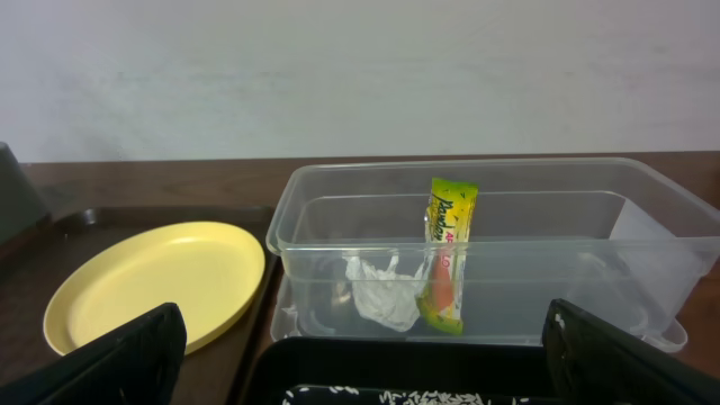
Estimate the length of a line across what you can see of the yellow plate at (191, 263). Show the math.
Actual size: about 18.0 cm
Edge pixels: (58, 289), (256, 287)
Size in the image = sqrt((256 - 58)^2 + (289 - 287)^2) = 198 px
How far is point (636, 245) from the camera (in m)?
0.226
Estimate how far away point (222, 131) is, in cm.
61.3
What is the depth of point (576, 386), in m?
0.079
